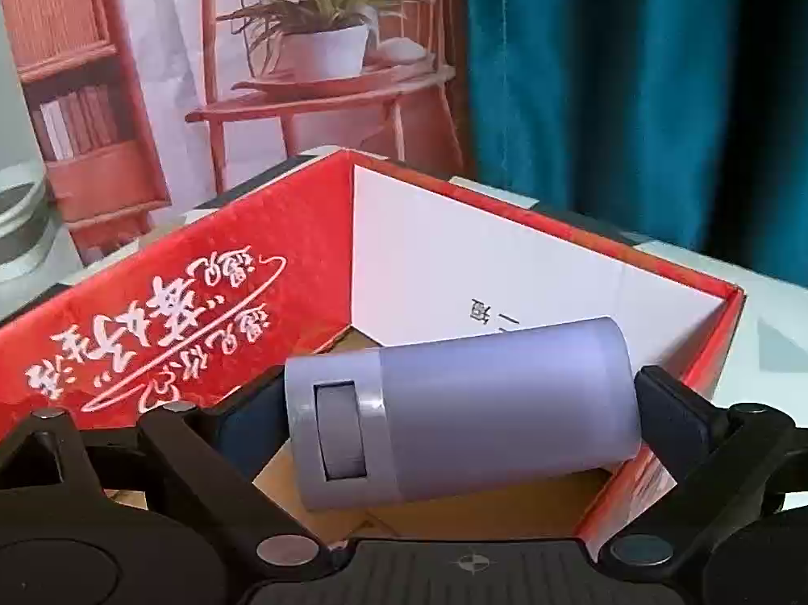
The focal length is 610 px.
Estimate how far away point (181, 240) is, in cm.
27.3
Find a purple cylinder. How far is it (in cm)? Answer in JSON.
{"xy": [429, 420], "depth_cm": 11.7}
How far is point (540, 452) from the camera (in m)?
0.117
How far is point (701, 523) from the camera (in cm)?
6.1
